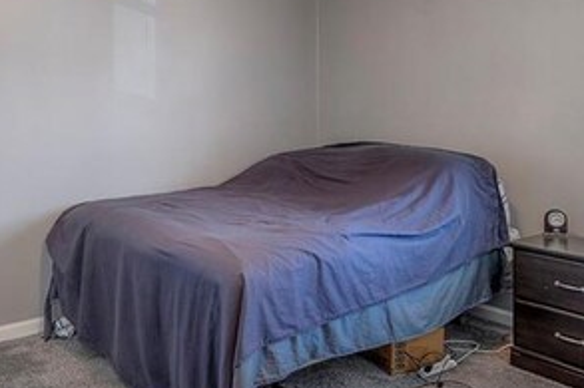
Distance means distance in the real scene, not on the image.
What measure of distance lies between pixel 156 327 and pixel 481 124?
7.60 feet

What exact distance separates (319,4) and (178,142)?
1618 millimetres

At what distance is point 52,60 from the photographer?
298cm

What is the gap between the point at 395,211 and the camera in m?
2.92

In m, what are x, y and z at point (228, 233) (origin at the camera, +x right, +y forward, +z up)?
(-0.28, 2.46, -0.16)

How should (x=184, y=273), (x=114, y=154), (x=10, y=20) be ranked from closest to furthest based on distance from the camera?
(x=184, y=273) < (x=10, y=20) < (x=114, y=154)

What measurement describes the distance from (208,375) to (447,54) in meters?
2.55

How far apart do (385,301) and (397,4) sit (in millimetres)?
2165

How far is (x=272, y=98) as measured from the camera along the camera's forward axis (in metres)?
4.23

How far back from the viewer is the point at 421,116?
12.9 feet

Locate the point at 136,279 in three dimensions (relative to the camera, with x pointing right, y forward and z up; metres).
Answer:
(-0.64, 2.38, -0.35)

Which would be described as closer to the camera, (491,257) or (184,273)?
(184,273)

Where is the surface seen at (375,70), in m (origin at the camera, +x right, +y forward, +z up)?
(0.55, 4.13, 0.86)

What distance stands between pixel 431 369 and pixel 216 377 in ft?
4.27

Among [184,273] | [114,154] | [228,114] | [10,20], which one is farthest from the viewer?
[228,114]

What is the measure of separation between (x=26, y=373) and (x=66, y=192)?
969mm

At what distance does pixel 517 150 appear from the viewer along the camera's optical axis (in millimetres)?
3575

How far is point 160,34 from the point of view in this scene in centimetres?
347

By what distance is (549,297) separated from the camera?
9.91ft

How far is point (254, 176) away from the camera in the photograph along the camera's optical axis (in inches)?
150

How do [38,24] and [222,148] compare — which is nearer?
[38,24]

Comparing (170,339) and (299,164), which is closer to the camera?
(170,339)

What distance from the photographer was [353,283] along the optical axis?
2.45 meters
